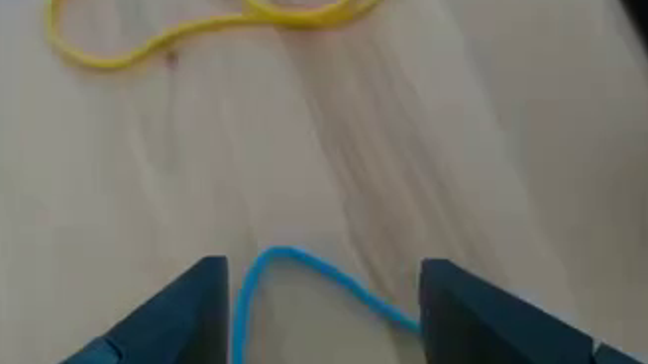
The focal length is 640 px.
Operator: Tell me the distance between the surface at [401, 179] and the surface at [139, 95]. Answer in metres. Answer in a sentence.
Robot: Between the surface at [401, 179] and the surface at [139, 95], the distance is 0.068 m.
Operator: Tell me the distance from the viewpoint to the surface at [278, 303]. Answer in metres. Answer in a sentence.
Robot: From the viewpoint of this photo, the surface at [278, 303] is 0.149 m away.
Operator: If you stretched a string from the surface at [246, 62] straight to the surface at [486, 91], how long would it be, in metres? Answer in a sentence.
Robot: In the real scene, the surface at [246, 62] and the surface at [486, 91] are separated by 0.061 m, point to point.
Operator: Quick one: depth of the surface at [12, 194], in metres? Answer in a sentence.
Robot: Seen from the camera, the surface at [12, 194] lies at a depth of 0.146 m.
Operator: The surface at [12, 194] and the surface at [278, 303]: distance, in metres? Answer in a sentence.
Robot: The surface at [278, 303] lies at a distance from the surface at [12, 194] of about 0.069 m.
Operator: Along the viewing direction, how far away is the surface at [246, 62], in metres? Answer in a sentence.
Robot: Measured from the camera, the surface at [246, 62] is 0.162 m away.
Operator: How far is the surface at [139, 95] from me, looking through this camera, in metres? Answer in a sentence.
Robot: The distance from the camera to the surface at [139, 95] is 0.156 m.
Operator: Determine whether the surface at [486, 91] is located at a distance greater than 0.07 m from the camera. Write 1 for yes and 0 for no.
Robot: 1
